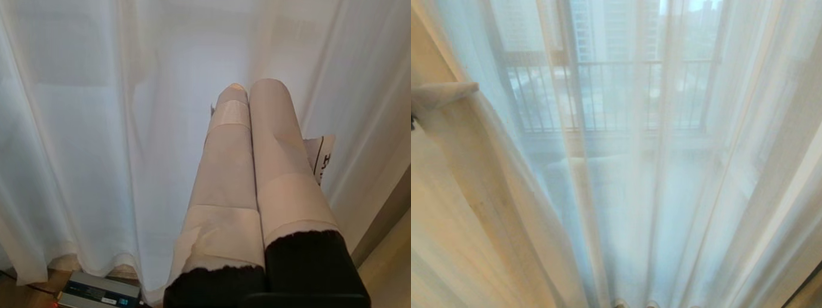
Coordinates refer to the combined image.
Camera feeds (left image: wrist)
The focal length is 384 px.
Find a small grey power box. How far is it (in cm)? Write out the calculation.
Location: (98, 295)
Endpoints: (63, 288), (138, 306)
Apparent size = √((138 - 63)² + (306 - 288)²) = 77 px
Real size ≈ 22.4 cm
Distance from the camera = focal length × real size / apparent size = 384 × 22.4 / 77 = 111.7 cm
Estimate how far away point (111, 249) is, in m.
1.096
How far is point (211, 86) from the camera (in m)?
0.620
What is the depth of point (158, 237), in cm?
95.4
